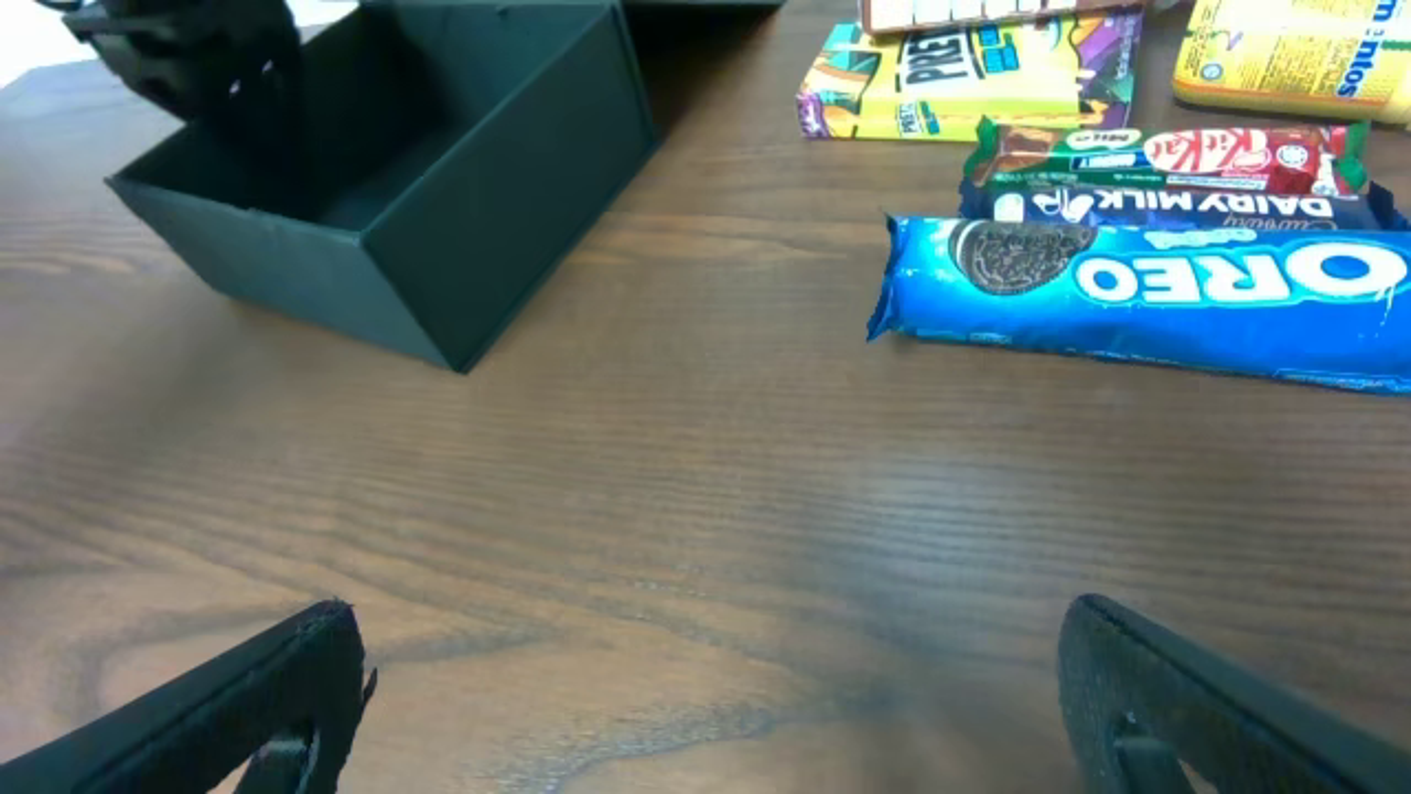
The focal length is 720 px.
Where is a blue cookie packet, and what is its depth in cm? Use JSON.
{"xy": [1275, 305], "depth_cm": 21.2}
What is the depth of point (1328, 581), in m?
0.19
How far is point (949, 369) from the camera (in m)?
0.26
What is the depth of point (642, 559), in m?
0.24
